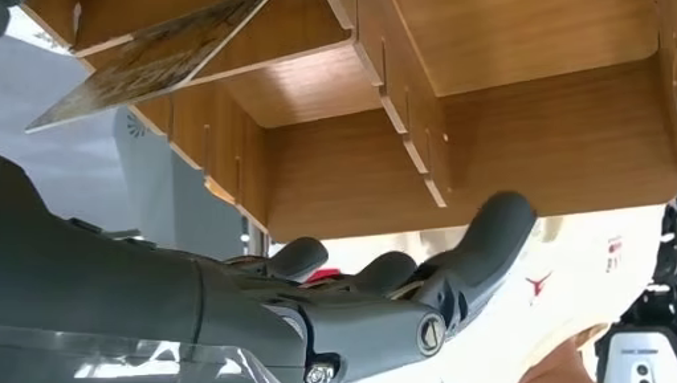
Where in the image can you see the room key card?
[160,57]

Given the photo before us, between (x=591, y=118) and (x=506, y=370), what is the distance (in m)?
0.72

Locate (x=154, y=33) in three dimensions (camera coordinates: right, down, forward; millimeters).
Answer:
(-59, -51, 183)

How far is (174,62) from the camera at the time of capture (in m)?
0.15

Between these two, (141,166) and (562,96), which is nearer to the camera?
(562,96)

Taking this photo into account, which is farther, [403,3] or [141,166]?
[141,166]

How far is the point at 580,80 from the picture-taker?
0.24 m

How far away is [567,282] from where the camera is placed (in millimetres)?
865

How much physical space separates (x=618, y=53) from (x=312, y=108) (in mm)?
143

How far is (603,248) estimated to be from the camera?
0.88 meters

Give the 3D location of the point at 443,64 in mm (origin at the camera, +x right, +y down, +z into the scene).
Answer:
(46, -56, 246)

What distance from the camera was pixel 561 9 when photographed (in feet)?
0.70

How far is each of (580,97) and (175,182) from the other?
3.530 ft

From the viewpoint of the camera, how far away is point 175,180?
47.95 inches

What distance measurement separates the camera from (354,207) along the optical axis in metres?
0.28

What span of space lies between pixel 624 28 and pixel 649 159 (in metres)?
0.05

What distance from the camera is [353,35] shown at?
0.575 feet

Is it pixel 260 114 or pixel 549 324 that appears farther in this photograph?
pixel 549 324
